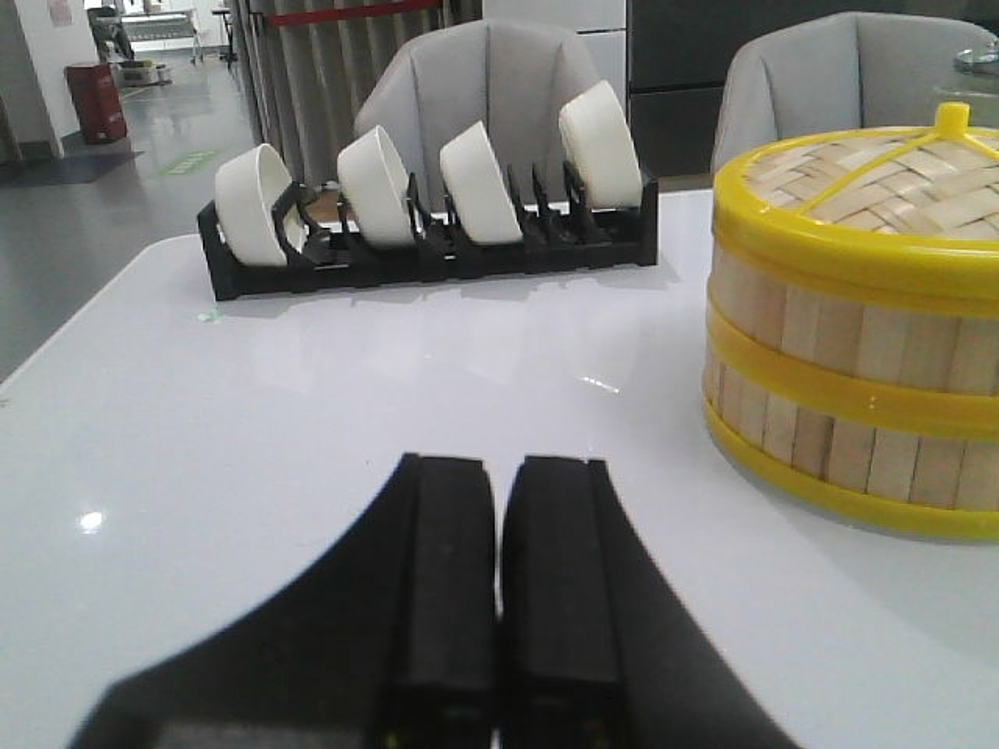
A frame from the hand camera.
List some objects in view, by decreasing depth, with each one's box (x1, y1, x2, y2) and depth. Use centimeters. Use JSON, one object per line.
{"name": "gray chair", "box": [354, 20, 599, 209], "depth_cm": 149.4}
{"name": "gray chair", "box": [712, 12, 994, 172], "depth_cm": 107.2}
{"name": "black cup rack", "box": [198, 162, 657, 301], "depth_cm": 72.5}
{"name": "white cup", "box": [559, 81, 643, 209], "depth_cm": 67.0}
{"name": "white cup", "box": [337, 126, 414, 247], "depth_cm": 67.0}
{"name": "white cup", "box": [214, 144, 308, 267], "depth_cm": 66.5}
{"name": "white cup", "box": [440, 120, 523, 245], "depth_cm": 66.2}
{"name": "yellow bamboo steamer basket", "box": [704, 103, 999, 538], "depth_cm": 34.0}

